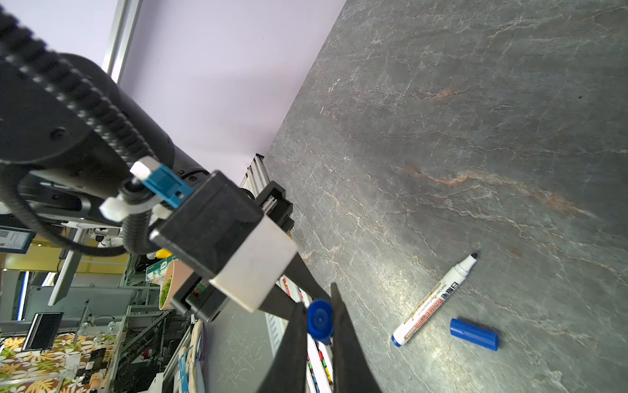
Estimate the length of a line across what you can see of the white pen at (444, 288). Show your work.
True size: about 12.4 cm
Edge pixels: (393, 343), (477, 253)
Size in pixels = sqrt((477 - 393)^2 + (343 - 253)^2) = 123 px
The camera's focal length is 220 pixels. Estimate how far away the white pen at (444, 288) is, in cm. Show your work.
Depth = focal length * true size / size in pixels = 220 * 12.4 / 123 = 22.2 cm
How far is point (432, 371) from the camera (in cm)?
21.8
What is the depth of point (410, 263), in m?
0.261
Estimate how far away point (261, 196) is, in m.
0.167
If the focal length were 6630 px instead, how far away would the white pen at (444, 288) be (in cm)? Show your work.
Depth = focal length * true size / size in pixels = 6630 * 12.4 / 123 = 668.4 cm
